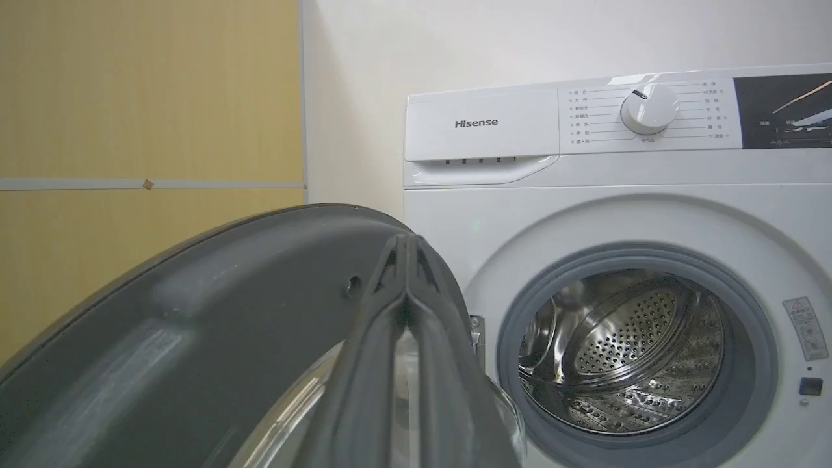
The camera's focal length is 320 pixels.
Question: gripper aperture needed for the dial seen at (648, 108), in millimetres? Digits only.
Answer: 65

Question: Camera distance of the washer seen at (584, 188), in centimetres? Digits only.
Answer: 39.0

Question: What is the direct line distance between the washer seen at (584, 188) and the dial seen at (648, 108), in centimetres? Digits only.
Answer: 11.5

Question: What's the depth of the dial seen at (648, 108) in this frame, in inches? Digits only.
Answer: 14.3

